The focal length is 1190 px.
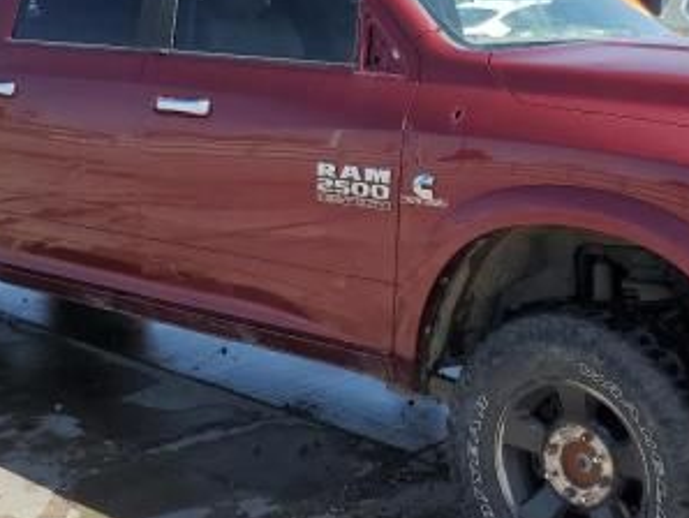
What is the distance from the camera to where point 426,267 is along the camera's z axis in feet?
11.2

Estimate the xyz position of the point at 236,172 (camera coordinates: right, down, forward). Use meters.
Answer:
(-0.35, -0.28, 3.85)

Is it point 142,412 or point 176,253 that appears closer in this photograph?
point 176,253

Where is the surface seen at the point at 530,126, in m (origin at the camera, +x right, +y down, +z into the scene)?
(0.50, -0.36, 3.17)

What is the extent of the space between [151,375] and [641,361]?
295 cm

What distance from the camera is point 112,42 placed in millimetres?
4395

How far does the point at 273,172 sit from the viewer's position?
3744 mm

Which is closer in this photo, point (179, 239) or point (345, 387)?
point (179, 239)

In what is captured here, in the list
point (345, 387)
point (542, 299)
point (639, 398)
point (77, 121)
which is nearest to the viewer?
point (639, 398)

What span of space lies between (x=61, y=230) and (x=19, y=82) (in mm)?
610

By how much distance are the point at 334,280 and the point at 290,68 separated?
0.70 meters

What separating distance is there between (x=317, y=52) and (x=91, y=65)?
1.07 metres

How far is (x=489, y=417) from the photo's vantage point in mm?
3375

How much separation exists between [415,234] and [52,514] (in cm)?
160

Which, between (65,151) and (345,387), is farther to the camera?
(345,387)

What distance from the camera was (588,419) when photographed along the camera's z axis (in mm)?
3256

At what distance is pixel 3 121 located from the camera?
4.69m

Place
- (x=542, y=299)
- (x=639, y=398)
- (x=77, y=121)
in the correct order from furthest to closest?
1. (x=77, y=121)
2. (x=542, y=299)
3. (x=639, y=398)

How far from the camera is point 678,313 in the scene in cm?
329

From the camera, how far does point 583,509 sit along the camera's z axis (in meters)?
3.33

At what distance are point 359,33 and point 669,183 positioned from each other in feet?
3.82

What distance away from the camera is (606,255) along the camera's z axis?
10.9 ft

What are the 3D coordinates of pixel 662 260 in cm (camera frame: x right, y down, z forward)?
(86, 0, 319)
